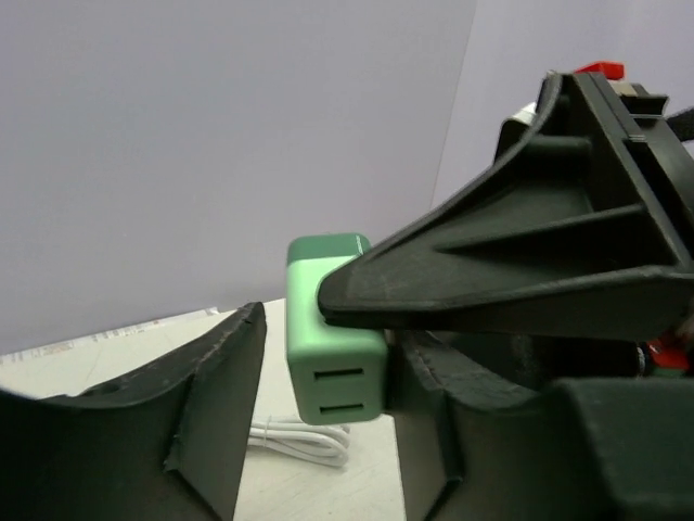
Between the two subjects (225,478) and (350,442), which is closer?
(225,478)

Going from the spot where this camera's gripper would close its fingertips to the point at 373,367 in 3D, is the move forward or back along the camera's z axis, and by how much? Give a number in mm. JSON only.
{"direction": "back", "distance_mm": 43}

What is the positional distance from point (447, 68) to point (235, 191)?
1.327ft

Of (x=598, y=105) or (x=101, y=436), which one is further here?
(x=598, y=105)

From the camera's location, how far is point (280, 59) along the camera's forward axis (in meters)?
0.532

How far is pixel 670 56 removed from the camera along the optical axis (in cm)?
48.8

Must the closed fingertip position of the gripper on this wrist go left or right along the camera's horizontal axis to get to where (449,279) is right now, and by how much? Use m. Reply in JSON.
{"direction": "right", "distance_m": 0.033}

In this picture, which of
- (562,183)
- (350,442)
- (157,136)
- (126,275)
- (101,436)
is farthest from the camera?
(126,275)

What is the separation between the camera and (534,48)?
61.2 cm

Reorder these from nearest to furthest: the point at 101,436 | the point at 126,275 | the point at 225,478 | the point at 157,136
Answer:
the point at 101,436 → the point at 225,478 → the point at 157,136 → the point at 126,275

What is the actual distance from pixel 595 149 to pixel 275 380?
1.464ft

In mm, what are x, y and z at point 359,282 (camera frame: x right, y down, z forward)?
(5, 5, 108)

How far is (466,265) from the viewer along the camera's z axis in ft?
0.356

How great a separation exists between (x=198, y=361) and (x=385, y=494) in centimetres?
36.0

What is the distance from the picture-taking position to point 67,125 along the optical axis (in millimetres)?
436

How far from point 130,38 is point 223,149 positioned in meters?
0.155

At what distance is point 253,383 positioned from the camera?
13.1cm

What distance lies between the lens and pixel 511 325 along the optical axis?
0.098 meters

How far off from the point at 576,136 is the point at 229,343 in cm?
12.3

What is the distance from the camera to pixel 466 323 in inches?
3.92

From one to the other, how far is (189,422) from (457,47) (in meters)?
0.750

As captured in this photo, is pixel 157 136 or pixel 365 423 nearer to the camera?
pixel 365 423

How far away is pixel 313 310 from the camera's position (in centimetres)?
11.1

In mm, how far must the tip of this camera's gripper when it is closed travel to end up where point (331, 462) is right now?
309

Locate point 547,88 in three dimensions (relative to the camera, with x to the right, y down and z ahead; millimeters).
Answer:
(70, -59, 143)

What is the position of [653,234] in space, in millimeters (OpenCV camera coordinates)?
(70, -7, 93)

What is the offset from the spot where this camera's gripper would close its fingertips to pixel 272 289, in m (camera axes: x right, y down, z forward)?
(-0.103, 0.024, 0.547)
